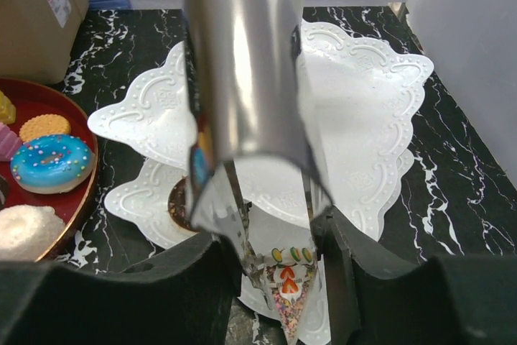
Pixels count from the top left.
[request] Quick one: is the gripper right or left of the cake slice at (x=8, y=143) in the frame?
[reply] Right
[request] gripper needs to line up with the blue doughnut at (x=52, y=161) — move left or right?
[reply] Left
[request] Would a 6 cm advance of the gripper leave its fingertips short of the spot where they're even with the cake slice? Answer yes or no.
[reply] Yes
